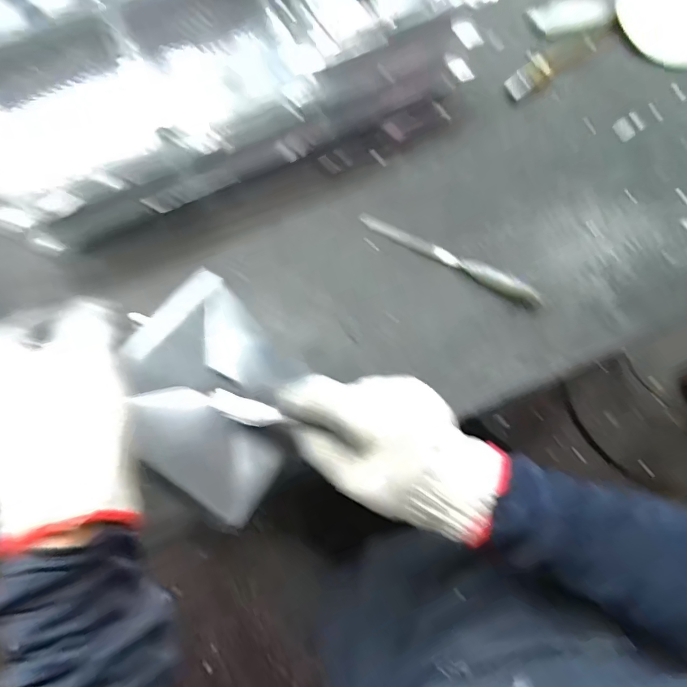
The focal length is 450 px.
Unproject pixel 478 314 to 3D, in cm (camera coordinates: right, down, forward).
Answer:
(12.1, -2.6, 40.3)

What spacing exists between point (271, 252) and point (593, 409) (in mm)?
999

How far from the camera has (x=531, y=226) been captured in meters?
0.437

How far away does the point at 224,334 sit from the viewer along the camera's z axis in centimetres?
32.5

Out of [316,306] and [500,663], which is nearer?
[500,663]

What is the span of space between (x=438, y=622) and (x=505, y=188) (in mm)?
409

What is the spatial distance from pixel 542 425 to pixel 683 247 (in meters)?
0.756

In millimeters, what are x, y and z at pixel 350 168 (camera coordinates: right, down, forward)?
(7, -179, 462)

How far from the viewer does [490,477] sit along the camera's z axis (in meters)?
0.311

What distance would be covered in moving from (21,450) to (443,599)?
0.340 meters

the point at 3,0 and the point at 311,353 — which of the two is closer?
the point at 311,353

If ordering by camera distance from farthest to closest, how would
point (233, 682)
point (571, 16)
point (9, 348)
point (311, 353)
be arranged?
point (233, 682) → point (571, 16) → point (311, 353) → point (9, 348)

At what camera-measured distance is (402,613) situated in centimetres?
40.0

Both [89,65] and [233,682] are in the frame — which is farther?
[233,682]

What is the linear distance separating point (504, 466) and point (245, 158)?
1.139 feet

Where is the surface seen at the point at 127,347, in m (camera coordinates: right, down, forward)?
(-0.135, 0.003, 0.284)

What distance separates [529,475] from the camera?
31.6 centimetres

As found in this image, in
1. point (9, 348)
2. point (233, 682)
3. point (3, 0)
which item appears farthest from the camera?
point (233, 682)

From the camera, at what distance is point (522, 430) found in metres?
1.098

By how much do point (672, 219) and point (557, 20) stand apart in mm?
271

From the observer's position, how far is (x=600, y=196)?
436mm

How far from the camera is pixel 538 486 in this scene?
306 mm

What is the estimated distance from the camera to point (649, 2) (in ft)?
1.799
